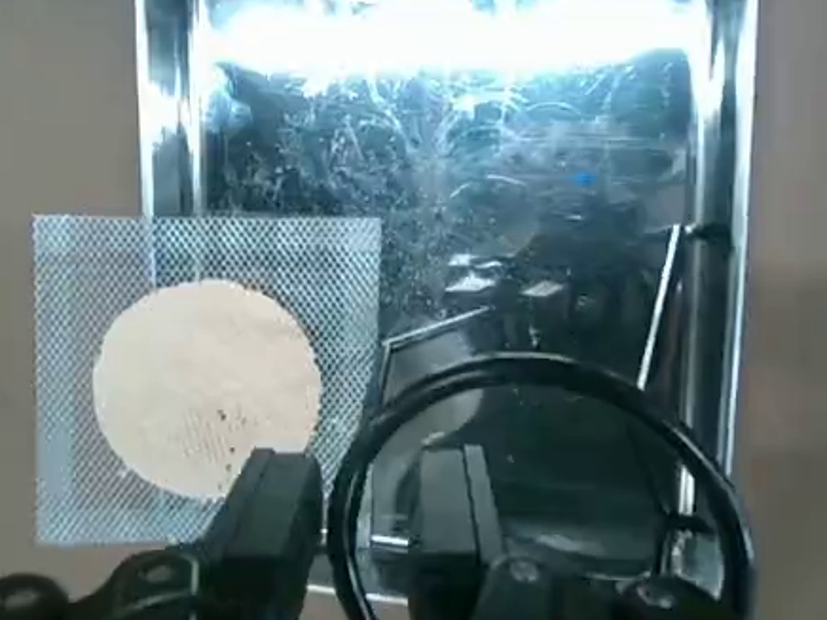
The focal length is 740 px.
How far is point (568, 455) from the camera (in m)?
0.261
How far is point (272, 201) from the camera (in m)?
0.276
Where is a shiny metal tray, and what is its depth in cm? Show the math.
Position in the image: (469, 29)
Endpoints: (142, 103), (750, 131)
Size in the image = √((750 − 142)² + (131 − 103)²) = 609 px
Real size ≈ 20.3 cm
Distance = focal length × real size ÷ size in the image = 740 × 20.3 ÷ 609 = 24.7 cm
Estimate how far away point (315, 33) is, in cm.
26.4
